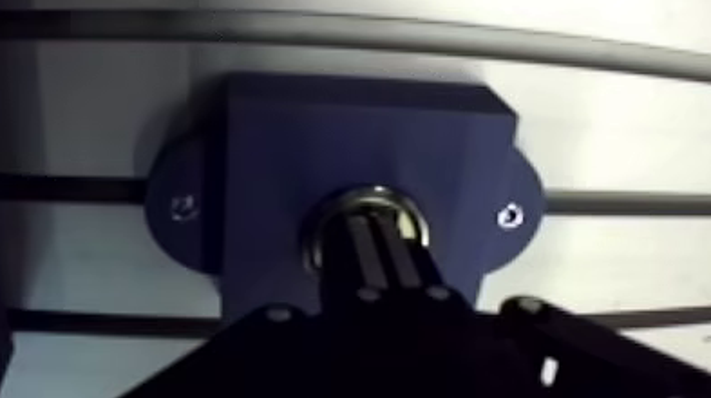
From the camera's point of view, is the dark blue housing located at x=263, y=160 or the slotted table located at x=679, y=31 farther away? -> The slotted table
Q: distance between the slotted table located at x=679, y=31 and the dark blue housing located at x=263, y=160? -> About 137 millimetres
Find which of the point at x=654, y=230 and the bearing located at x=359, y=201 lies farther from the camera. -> The point at x=654, y=230
